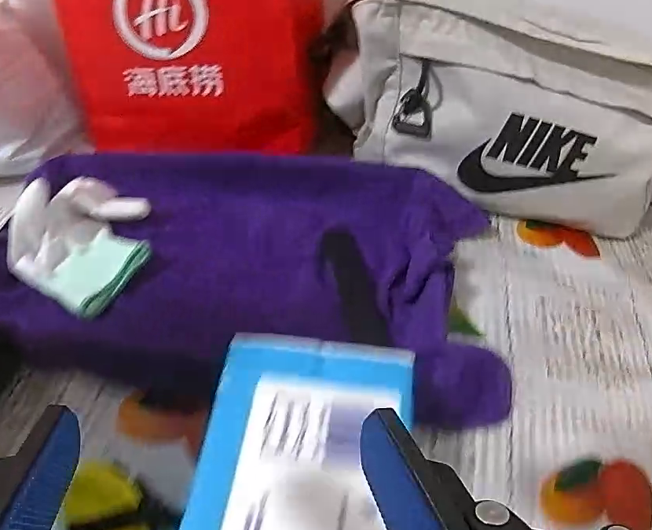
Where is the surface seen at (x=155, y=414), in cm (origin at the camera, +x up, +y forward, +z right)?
(-8.6, 25.5, -9.5)

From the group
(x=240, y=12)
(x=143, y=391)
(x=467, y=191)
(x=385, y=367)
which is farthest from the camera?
(x=467, y=191)

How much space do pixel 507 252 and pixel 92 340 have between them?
314 mm

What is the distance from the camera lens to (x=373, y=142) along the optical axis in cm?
40.2

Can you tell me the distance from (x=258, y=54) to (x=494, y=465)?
33.9cm

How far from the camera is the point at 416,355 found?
0.251 m

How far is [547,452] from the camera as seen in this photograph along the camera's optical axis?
24.9cm

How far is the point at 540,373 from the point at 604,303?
106 millimetres

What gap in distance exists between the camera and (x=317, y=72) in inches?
16.64

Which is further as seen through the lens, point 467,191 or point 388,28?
point 467,191

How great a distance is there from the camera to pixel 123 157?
39.7 cm

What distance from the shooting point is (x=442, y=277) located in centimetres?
29.8

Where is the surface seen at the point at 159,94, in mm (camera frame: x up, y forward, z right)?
(157, 402, -145)

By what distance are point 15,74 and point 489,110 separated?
0.429 meters

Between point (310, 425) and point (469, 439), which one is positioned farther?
point (469, 439)

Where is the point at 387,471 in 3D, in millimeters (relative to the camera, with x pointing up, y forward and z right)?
(-45, 100, 15)

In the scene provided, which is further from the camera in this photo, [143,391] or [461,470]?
[143,391]

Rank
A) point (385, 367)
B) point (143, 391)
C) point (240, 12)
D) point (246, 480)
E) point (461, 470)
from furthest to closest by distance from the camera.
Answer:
1. point (240, 12)
2. point (143, 391)
3. point (461, 470)
4. point (385, 367)
5. point (246, 480)

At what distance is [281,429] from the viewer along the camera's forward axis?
0.627ft

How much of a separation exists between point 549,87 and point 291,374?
0.990 feet

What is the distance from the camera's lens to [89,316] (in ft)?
0.961

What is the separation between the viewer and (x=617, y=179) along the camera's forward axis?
35.9 cm

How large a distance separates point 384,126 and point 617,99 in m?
0.210
